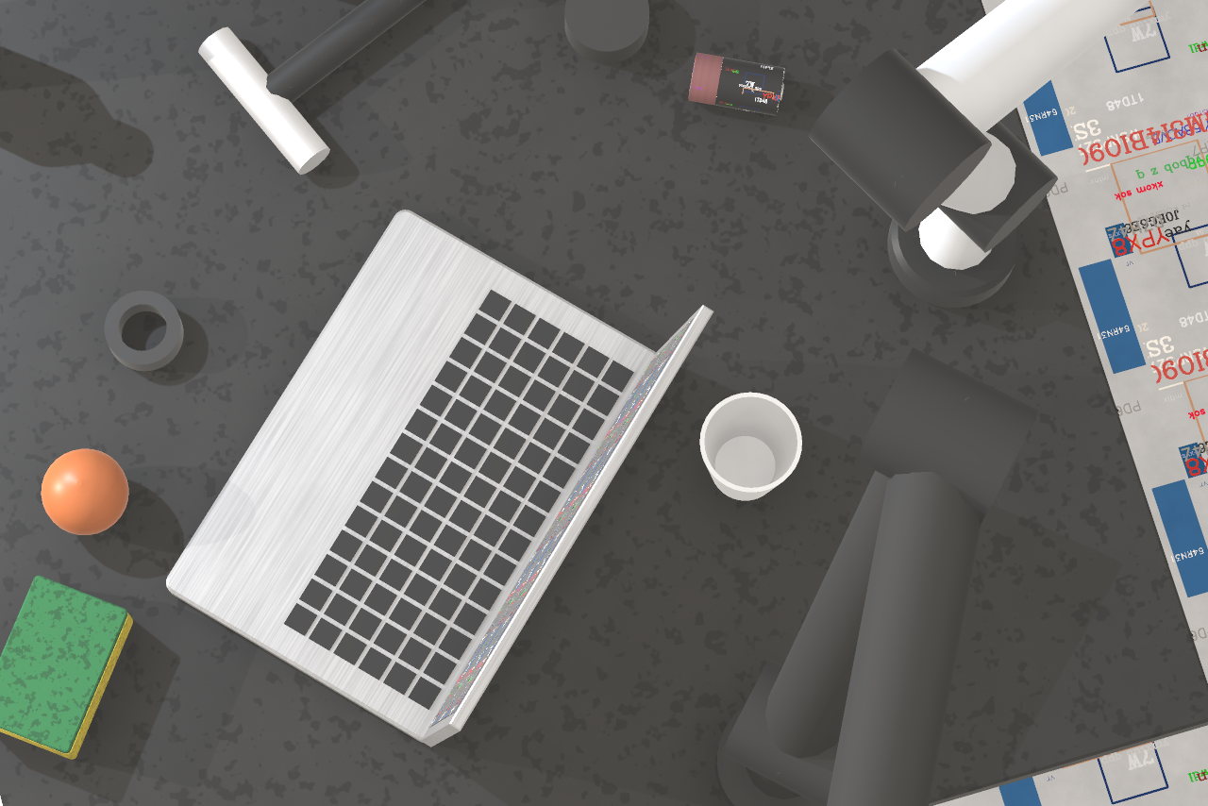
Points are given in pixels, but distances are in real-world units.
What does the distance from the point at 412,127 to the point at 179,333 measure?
0.702 feet

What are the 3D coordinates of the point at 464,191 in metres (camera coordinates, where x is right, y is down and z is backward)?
(-0.094, -0.143, -2.447)

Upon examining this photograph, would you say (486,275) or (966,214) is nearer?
(966,214)

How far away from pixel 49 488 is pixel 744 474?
0.456 meters

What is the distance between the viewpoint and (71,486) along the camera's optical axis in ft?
7.681

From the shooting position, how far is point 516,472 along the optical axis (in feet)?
7.845

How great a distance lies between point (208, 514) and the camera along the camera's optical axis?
93.85 inches

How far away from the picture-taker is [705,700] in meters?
2.372

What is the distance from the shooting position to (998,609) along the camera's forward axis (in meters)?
2.388

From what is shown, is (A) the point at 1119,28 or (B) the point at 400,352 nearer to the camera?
(B) the point at 400,352

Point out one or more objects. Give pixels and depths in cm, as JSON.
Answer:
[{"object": "hammer", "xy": [297, 75], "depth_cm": 243.8}]

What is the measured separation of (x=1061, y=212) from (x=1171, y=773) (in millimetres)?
529

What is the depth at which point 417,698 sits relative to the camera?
2.357 metres

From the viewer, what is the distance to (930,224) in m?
2.353

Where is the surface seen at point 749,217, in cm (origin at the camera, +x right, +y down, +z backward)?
(9.9, -12.5, -244.6)

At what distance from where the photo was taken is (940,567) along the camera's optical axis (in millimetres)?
1818

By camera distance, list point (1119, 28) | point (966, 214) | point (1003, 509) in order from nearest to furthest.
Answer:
point (966, 214), point (1003, 509), point (1119, 28)

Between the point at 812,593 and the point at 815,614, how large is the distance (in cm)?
35.4
